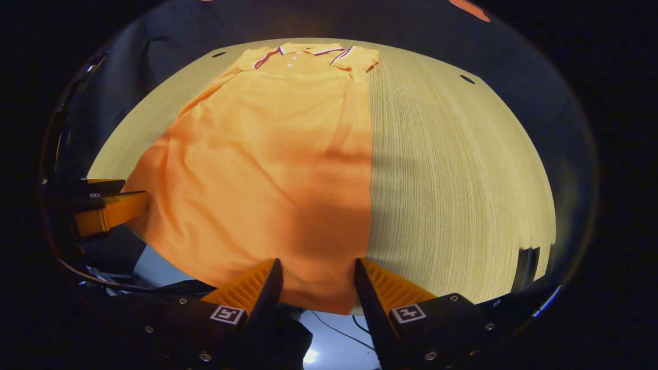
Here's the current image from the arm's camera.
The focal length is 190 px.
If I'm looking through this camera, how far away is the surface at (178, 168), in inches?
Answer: 6.4 in
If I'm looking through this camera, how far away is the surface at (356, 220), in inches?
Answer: 5.9 in
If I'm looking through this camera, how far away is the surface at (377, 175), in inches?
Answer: 6.8 in
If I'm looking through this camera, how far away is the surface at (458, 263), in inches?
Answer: 5.2 in
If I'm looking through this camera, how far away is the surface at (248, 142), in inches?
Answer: 7.2 in
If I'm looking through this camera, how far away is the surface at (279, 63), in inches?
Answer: 11.8 in
